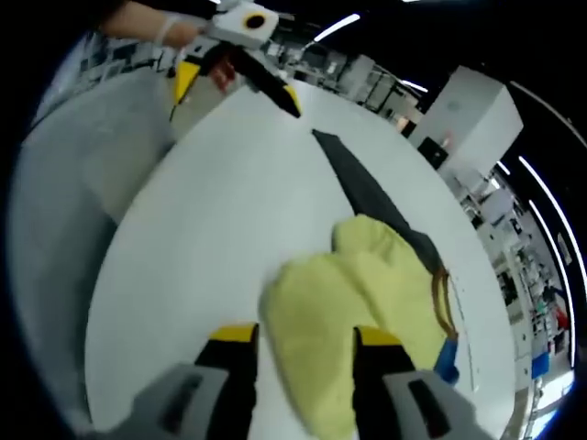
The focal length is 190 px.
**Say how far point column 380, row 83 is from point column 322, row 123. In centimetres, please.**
Just about 580.7 centimetres.

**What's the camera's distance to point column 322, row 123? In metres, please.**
Somewhere near 0.547 metres.

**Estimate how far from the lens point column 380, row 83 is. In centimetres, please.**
399.6 centimetres from the camera.

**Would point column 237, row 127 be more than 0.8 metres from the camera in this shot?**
No.

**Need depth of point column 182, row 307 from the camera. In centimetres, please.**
Approximately 13.3 centimetres.

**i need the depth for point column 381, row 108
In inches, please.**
Looks like 185.4 inches.

